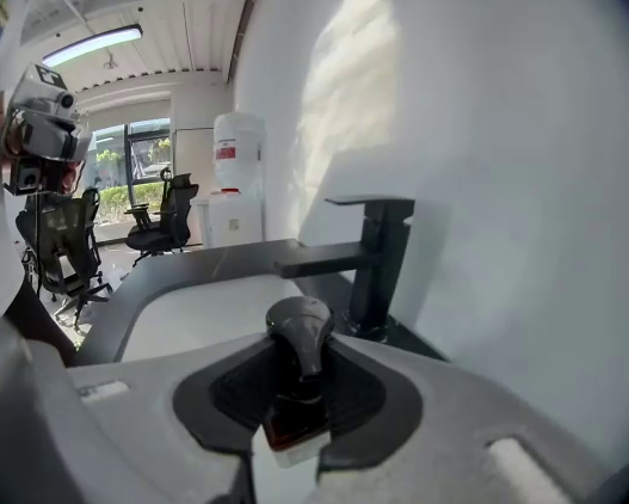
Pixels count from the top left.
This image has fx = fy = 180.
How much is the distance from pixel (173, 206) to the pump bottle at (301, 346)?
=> 92.9 in
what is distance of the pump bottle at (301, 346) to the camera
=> 3.7 in
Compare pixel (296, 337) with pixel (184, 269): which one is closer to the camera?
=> pixel (296, 337)
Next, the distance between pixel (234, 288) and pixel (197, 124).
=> 139.5 in
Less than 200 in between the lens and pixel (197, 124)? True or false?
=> true
